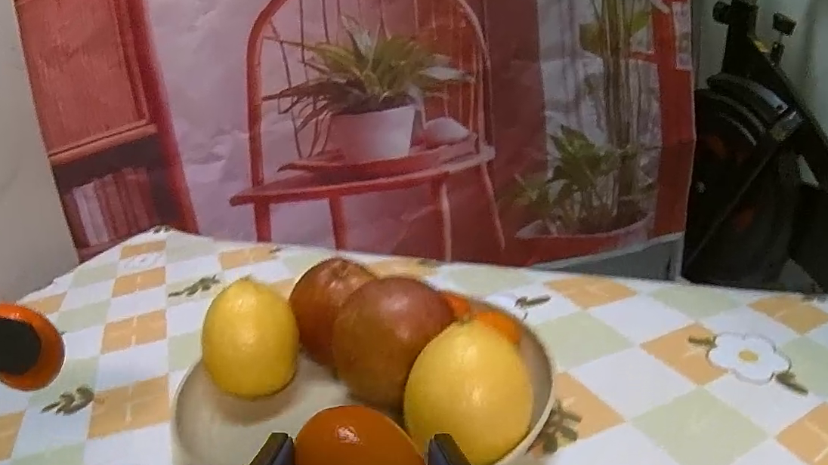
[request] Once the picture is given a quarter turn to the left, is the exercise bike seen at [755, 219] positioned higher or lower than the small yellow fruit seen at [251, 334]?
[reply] Higher
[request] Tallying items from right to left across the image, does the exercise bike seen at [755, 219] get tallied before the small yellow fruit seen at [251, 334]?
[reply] Yes
